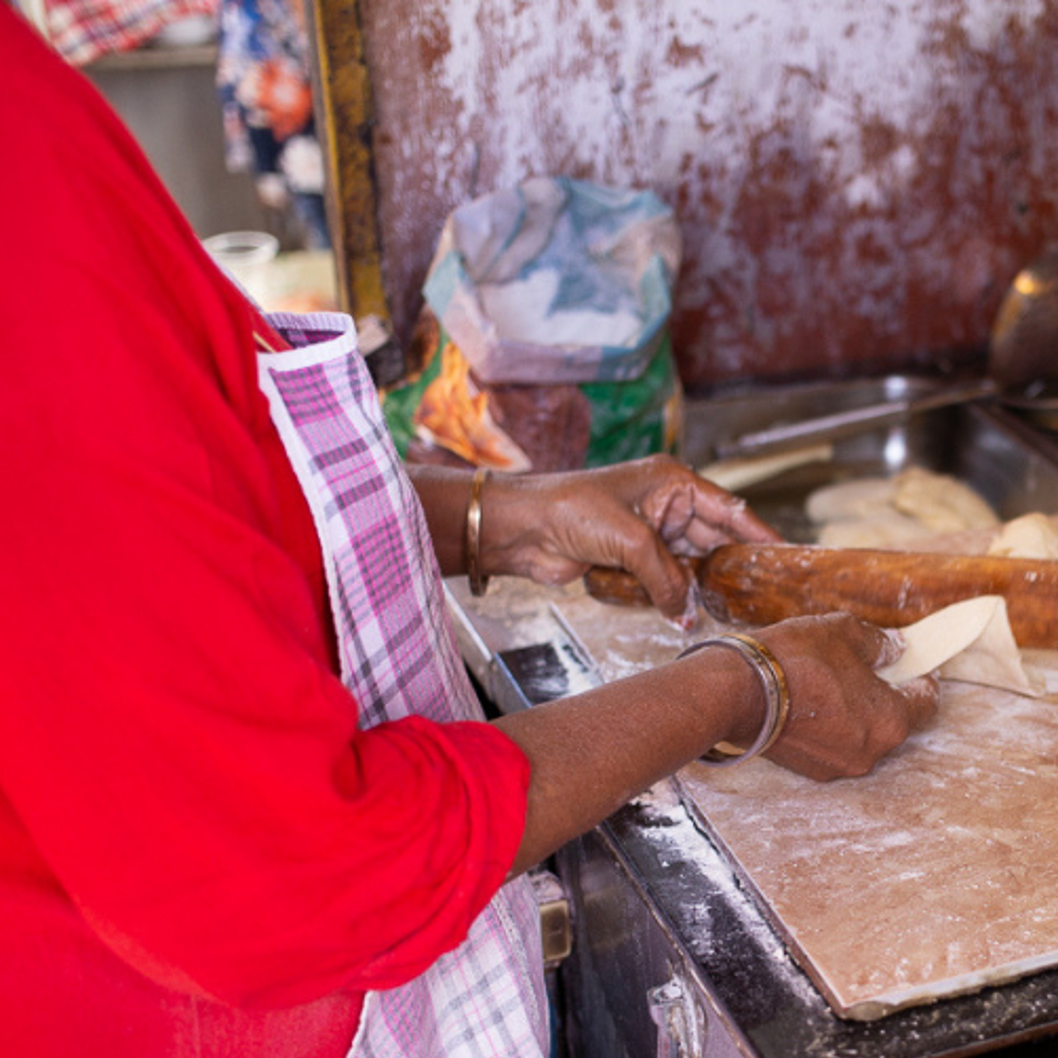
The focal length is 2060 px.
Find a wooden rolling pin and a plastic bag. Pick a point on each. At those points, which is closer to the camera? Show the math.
Wooden rolling pin: pixel (947, 582), depth ≈ 112.0 cm
Plastic bag: pixel (557, 281), depth ≈ 142.0 cm
Compare the depths: 112.0 < 142.0
Answer: wooden rolling pin
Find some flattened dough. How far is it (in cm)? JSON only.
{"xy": [896, 511], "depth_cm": 149.8}
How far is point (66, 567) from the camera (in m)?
0.776
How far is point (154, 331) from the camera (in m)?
0.794
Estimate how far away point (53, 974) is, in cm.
85.6
